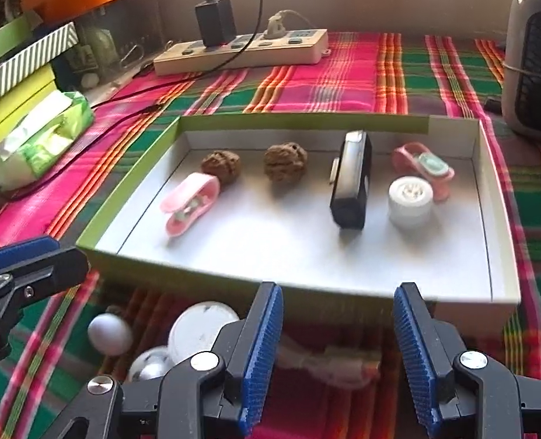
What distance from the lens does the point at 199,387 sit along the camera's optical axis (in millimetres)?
73

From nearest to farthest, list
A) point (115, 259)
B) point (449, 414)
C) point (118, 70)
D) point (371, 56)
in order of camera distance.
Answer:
point (449, 414) → point (115, 259) → point (371, 56) → point (118, 70)

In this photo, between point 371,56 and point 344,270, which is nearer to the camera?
point 344,270

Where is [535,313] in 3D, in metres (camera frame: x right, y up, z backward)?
(0.135, -0.052, -0.145)

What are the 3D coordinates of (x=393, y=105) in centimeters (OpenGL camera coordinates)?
(11.3, 10.7, -31.1)

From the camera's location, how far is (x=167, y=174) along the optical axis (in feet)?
0.940

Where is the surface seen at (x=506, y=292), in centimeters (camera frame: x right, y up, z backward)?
(10.4, -3.5, -13.4)

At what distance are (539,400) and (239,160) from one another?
236 millimetres

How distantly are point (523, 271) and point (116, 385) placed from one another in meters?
0.200

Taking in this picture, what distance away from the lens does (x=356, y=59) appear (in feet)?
1.341

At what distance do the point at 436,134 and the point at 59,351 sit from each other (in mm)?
297

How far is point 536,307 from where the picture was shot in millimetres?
147

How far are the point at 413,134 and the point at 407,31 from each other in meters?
0.359

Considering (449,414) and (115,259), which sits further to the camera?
(115,259)

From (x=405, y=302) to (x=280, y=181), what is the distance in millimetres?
168

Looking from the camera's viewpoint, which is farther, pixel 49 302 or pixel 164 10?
pixel 164 10

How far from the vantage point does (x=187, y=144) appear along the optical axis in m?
0.307

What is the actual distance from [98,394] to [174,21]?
2.322ft

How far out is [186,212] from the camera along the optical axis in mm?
238

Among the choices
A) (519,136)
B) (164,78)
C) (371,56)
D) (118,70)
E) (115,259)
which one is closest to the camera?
(115,259)

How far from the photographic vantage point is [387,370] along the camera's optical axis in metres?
0.151

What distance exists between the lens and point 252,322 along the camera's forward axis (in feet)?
0.325

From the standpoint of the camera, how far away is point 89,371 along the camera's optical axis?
181 millimetres
